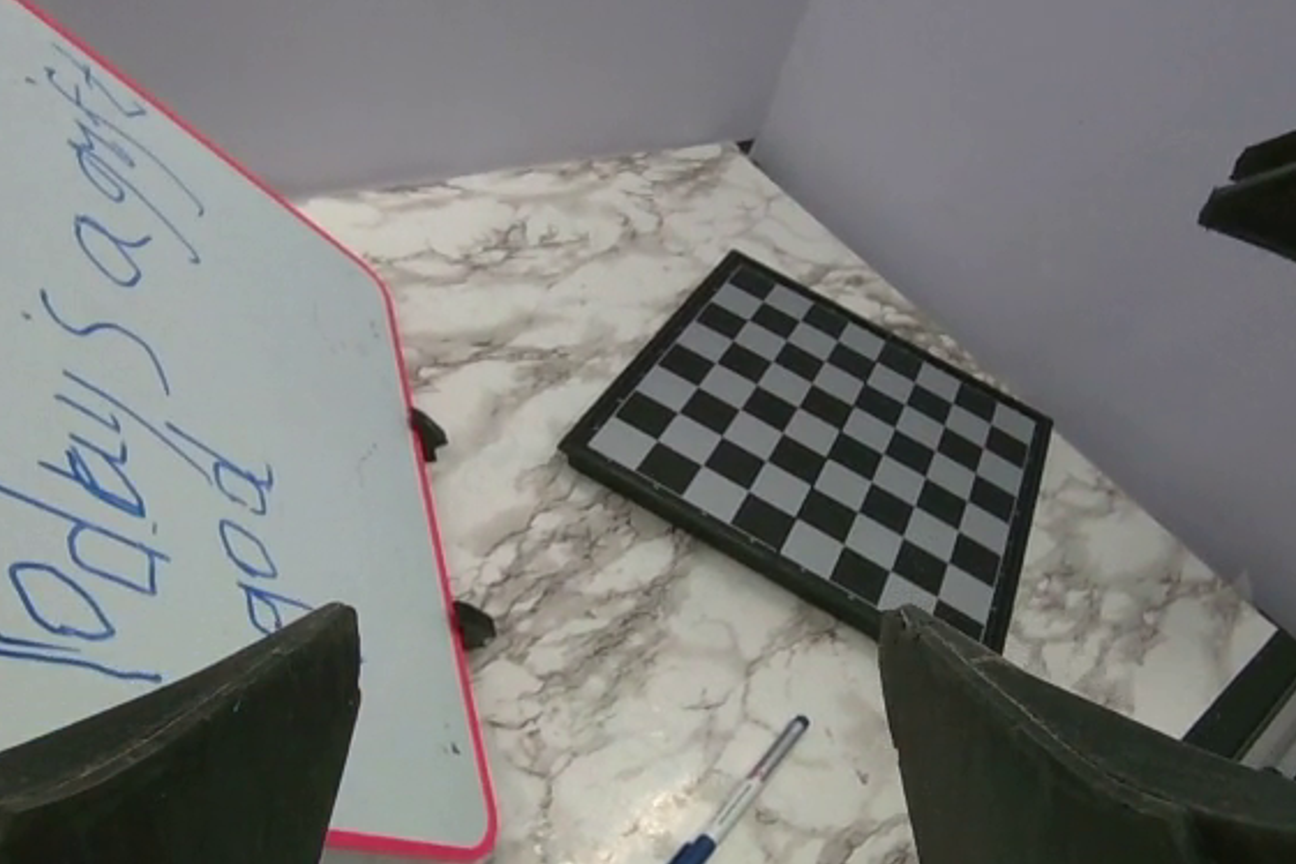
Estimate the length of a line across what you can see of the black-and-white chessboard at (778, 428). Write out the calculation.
Real size ~ 31.2 cm
Opposite edges: (641, 354), (1019, 558)
Size in the image = sqrt((1019 - 641)**2 + (558 - 354)**2) = 430 px
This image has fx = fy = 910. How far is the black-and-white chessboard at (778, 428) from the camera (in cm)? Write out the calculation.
Depth = focal length * real size / size in the image = 910 * 31.2 / 430 = 66.0 cm
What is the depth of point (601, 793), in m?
0.47
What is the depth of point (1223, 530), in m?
0.77
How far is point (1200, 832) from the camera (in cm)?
6.4
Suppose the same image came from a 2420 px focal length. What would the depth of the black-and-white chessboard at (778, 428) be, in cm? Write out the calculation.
Depth = focal length * real size / size in the image = 2420 * 31.2 / 430 = 175.6 cm
